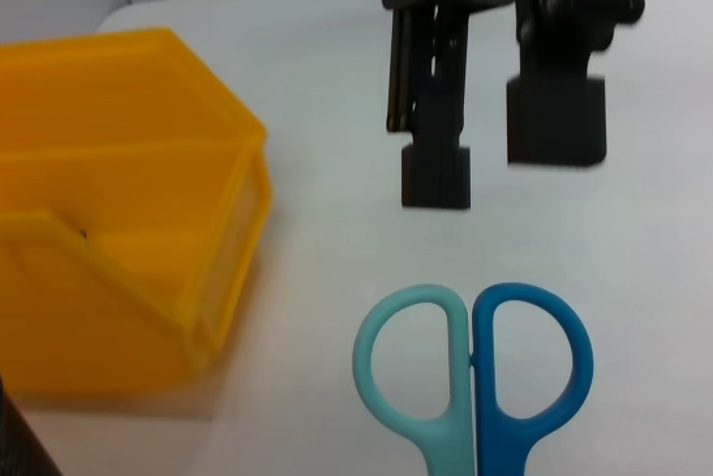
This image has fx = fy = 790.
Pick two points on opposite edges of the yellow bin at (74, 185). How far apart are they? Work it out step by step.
True span ≈ 16.9 cm
Edge pixels: (74, 39), (74, 393)
Span in pixels = 393 - 39 = 354 px
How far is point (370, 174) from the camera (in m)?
0.457
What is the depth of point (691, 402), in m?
0.302
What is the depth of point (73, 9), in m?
0.683
